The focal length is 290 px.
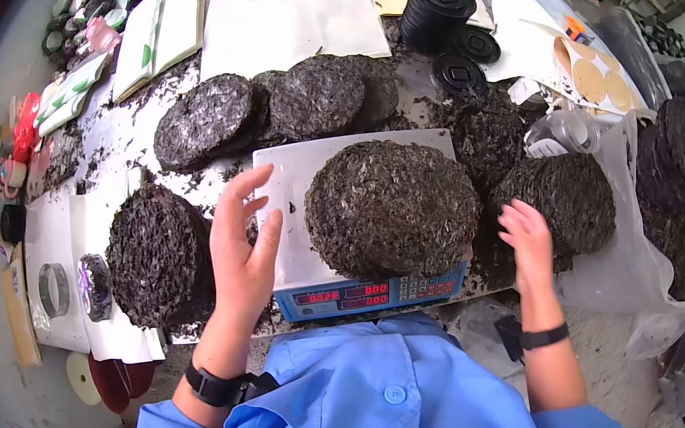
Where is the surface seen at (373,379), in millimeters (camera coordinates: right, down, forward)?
(24, 155, 237)

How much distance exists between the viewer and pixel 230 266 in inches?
8.66

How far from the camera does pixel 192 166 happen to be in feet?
2.031

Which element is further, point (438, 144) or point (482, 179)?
point (482, 179)

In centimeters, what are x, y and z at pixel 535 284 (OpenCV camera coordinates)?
(24.9, 8.9, 30.5)

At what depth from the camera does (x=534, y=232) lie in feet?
1.102

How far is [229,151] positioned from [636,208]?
89.0 centimetres

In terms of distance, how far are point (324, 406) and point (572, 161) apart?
1.820 ft

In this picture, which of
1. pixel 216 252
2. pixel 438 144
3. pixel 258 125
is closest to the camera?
pixel 216 252

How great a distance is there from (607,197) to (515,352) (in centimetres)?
37.9

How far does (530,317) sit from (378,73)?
0.606 metres

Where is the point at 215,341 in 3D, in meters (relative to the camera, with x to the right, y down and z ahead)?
(-0.124, 0.114, 0.232)

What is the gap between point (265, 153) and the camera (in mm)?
459

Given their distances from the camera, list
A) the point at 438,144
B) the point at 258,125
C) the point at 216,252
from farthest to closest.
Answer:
the point at 258,125
the point at 438,144
the point at 216,252

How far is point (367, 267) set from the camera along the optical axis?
1.310 ft

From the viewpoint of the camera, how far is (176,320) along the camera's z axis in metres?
0.393

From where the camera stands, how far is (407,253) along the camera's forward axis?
378 mm

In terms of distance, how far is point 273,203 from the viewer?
44.8 cm

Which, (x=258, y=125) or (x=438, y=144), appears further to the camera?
(x=258, y=125)

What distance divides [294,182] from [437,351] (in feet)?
1.047

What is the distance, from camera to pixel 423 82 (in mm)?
688

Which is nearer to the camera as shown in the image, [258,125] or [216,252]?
[216,252]

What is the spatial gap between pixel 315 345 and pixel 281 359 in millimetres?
67
